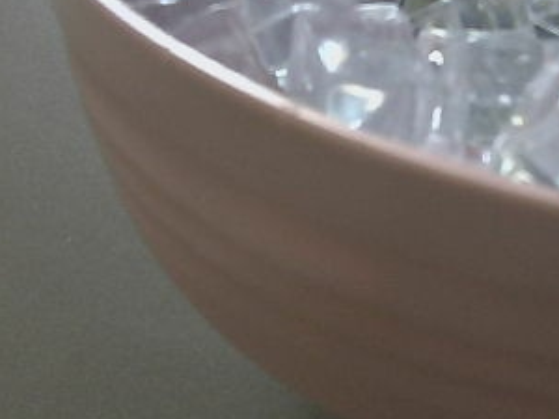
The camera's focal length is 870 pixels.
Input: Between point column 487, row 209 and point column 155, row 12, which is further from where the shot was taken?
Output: point column 155, row 12
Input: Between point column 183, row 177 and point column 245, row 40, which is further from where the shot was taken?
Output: point column 245, row 40
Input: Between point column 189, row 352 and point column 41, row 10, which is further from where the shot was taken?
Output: point column 41, row 10
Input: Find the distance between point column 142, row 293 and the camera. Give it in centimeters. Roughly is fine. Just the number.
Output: 27
